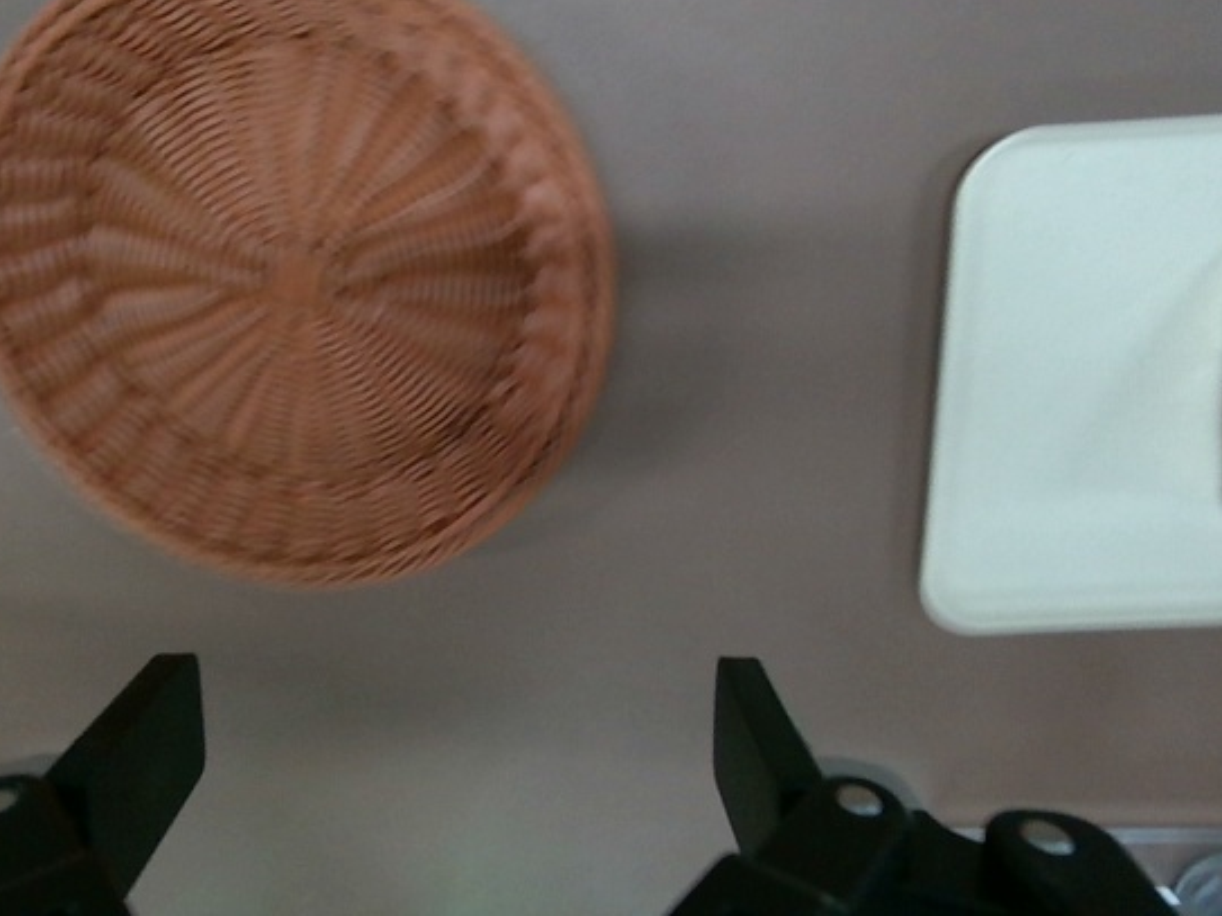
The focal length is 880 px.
**The woven basket at pixel (x=282, y=230) — how wide is it in reality? Report lengths in centimetres. Digits only.**
28.7

**Camera-to-woven basket at pixel (x=282, y=230) range? Report lengths in centimetres. Digits only.**
41.8

